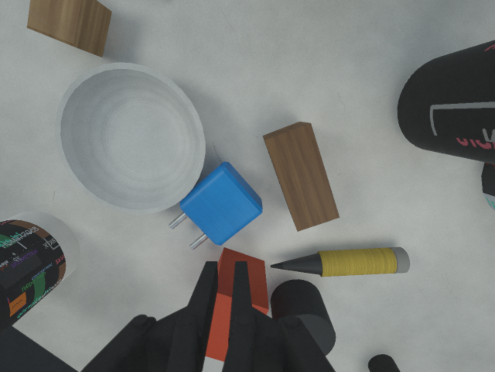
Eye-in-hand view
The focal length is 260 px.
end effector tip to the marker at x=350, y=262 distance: 9 centimeters
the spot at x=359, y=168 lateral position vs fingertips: 8 centimeters right
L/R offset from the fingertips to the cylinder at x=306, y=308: 5 centimeters right
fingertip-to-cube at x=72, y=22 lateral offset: 7 centimeters left
